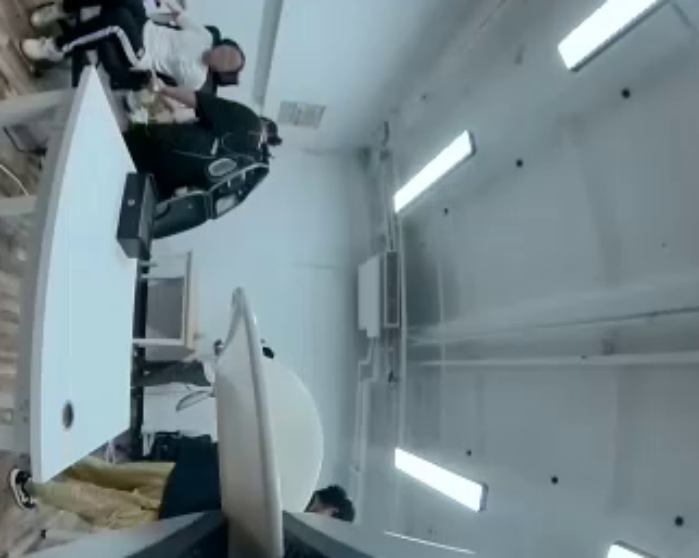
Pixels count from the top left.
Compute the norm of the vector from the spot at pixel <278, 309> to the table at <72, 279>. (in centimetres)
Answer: 347.8
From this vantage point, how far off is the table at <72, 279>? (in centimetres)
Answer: 51.5
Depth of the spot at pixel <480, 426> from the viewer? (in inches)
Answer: 118.5
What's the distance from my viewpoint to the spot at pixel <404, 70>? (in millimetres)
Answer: 3445
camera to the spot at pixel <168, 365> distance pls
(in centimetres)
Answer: 303.3
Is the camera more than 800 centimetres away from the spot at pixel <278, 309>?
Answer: Nope.
